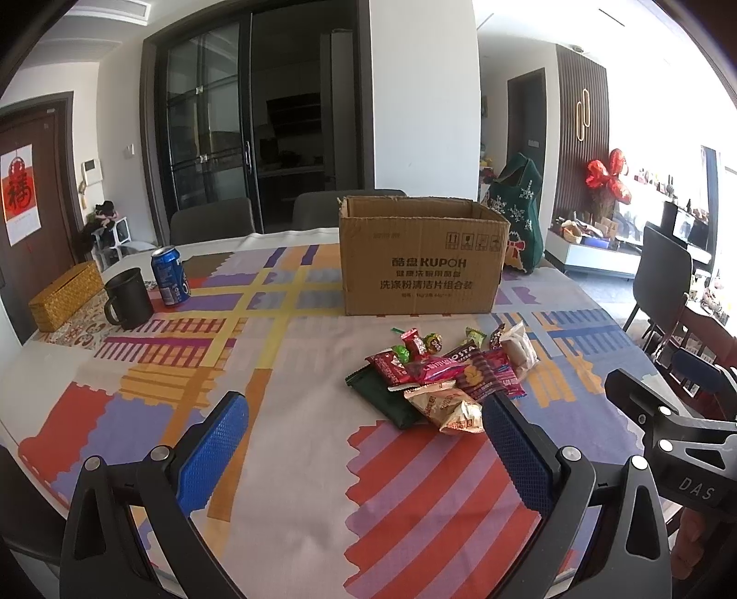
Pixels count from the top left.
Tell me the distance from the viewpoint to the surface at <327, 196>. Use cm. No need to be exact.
The camera is 84 cm from the surface at <327, 196>.
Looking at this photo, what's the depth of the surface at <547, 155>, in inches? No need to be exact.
It's 79 in away.
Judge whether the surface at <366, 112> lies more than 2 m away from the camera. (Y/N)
N
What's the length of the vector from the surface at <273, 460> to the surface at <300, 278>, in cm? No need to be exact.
It comes to 38 cm.
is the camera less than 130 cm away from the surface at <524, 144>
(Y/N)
N
